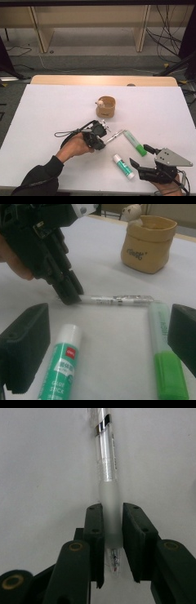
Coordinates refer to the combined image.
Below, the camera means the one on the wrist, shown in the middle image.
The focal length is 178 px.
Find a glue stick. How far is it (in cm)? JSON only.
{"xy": [60, 367], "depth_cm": 15.1}
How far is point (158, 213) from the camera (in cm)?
157.6
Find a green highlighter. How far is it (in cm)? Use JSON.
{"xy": [166, 360], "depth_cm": 16.5}
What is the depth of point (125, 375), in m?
0.171
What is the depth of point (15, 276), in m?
0.317
